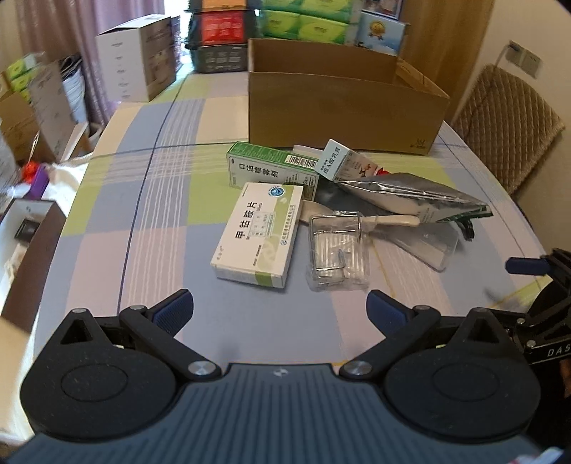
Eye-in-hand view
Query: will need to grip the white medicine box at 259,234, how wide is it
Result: Around 7.5 cm across.
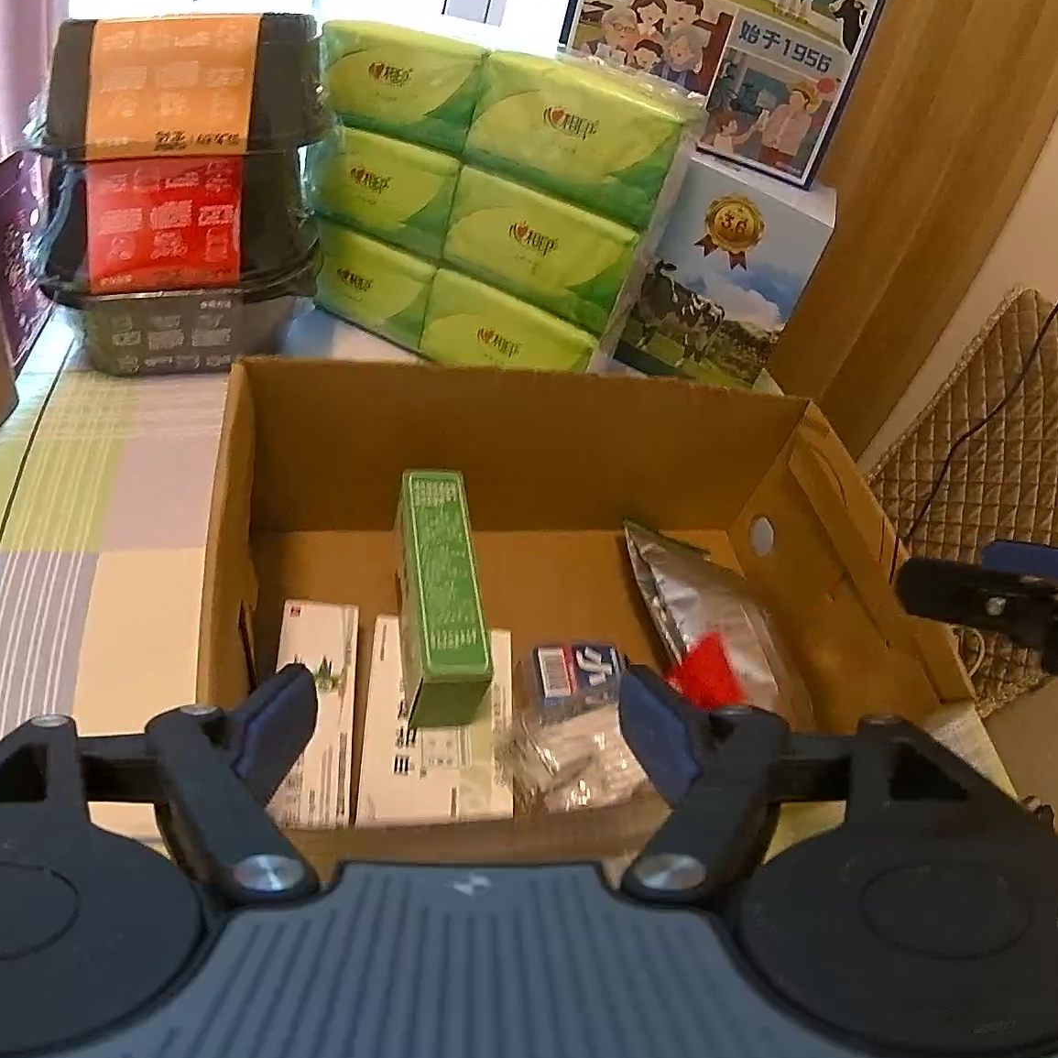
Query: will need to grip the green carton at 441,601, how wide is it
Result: Around 3.4 cm across.
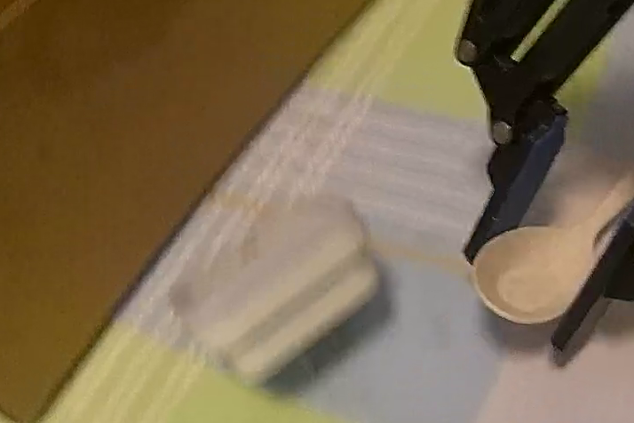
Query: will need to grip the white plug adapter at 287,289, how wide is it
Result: Around 4.1 cm across.
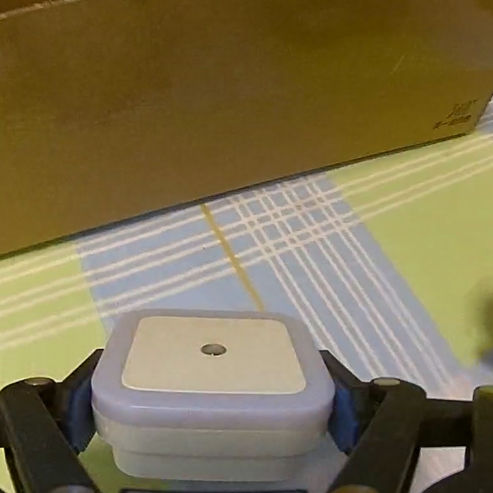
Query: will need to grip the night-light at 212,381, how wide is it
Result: Around 5.6 cm across.
